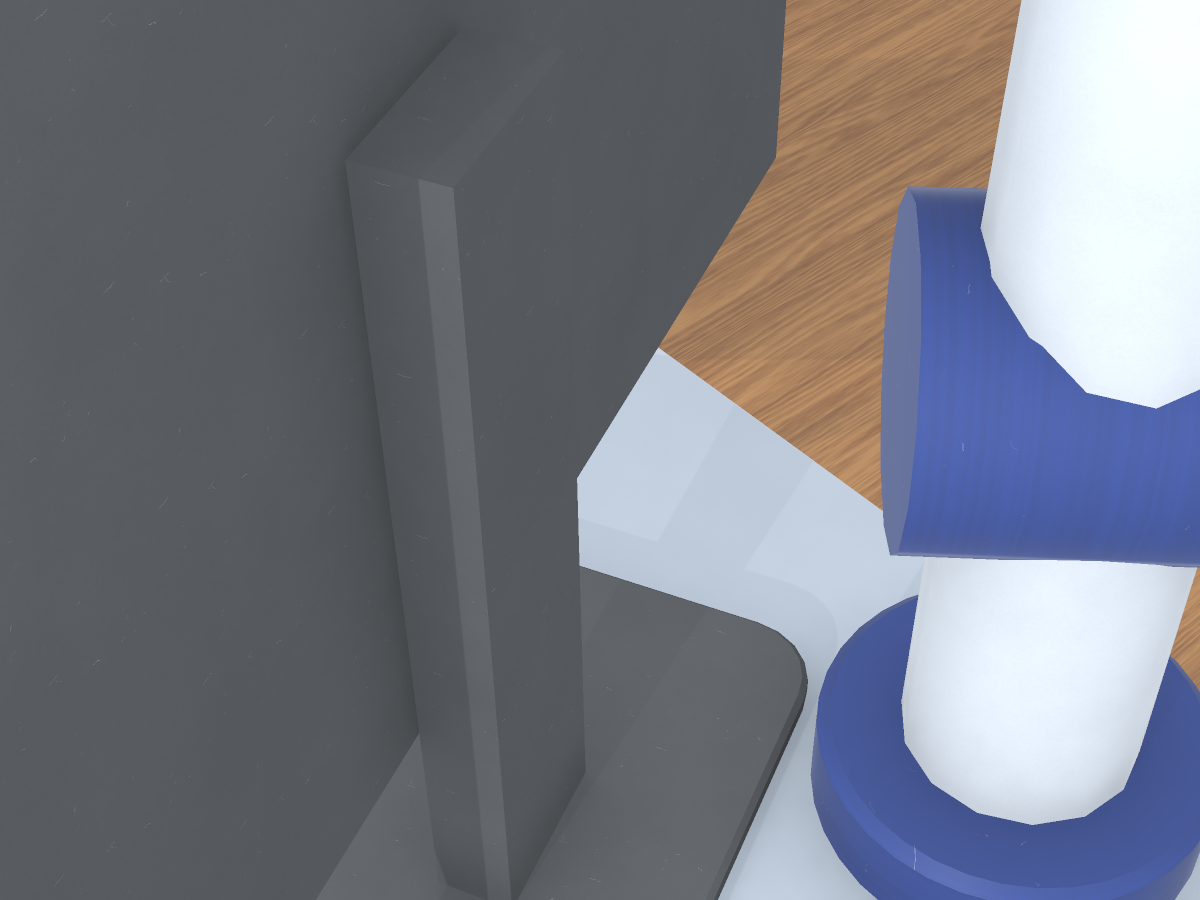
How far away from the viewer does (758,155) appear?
699 millimetres

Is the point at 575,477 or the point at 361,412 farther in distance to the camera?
the point at 575,477

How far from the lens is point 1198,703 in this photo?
1.947 feet

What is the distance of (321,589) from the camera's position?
0.442 m

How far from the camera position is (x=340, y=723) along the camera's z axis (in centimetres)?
47.6

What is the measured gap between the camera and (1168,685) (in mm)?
599

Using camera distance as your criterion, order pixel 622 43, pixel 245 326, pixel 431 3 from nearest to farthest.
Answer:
pixel 245 326 → pixel 431 3 → pixel 622 43

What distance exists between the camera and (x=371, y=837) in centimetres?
59.1

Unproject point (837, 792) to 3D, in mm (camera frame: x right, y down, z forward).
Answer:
(72, 104, 576)

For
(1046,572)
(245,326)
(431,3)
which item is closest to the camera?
(245,326)

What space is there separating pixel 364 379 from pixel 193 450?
0.071m

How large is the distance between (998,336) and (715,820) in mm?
217

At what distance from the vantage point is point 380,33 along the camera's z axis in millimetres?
392

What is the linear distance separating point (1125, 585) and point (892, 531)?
0.202ft

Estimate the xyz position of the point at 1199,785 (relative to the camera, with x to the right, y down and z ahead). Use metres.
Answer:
(0.181, 0.102, 0.572)

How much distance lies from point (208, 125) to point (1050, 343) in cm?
20.3

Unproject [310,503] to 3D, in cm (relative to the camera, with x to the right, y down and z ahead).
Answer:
(-6.5, 1.2, 42.4)

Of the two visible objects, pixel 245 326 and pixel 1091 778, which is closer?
pixel 245 326

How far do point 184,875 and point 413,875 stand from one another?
0.172 metres

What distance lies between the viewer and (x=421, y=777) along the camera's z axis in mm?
607

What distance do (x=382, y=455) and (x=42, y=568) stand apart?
0.437 feet

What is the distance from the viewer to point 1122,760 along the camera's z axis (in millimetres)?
555
